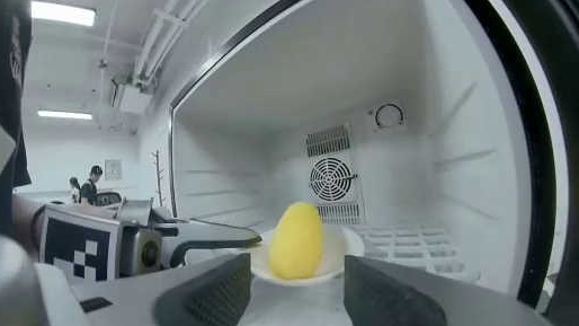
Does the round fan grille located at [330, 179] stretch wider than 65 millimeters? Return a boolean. true
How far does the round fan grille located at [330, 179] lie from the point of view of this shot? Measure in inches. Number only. 12.4
